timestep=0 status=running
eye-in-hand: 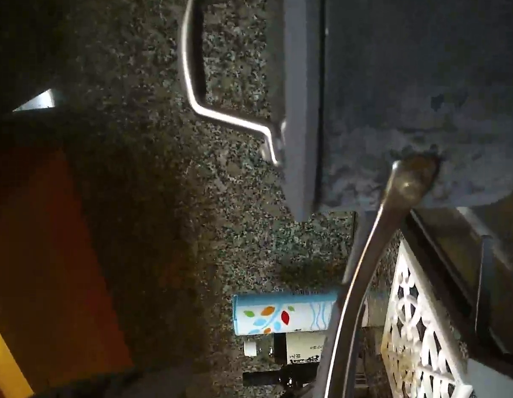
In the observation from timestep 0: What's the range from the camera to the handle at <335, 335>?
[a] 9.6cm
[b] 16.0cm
[b]
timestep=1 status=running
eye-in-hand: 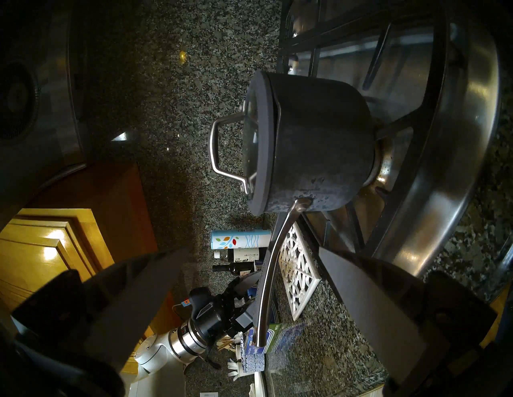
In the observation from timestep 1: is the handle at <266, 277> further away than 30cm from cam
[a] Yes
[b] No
[b]
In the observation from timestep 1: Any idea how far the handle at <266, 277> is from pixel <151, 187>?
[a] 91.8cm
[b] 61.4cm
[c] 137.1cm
[b]
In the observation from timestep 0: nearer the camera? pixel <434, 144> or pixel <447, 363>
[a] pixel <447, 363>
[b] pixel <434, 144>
[b]
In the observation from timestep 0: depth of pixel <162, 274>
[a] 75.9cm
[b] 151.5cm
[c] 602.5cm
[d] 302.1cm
[a]
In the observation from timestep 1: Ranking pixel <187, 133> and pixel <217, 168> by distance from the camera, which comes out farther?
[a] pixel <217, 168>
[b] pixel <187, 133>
[b]
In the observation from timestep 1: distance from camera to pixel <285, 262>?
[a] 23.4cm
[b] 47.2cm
[b]
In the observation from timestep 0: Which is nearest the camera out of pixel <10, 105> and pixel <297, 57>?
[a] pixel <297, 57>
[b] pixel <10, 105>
[a]
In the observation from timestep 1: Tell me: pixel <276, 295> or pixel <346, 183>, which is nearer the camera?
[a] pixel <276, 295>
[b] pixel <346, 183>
[b]
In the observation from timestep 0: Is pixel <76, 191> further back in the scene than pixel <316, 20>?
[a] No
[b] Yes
[b]
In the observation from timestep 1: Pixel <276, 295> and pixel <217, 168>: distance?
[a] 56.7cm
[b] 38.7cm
[a]
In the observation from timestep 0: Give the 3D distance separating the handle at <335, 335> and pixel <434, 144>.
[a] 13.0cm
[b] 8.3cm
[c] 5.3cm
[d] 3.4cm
[b]
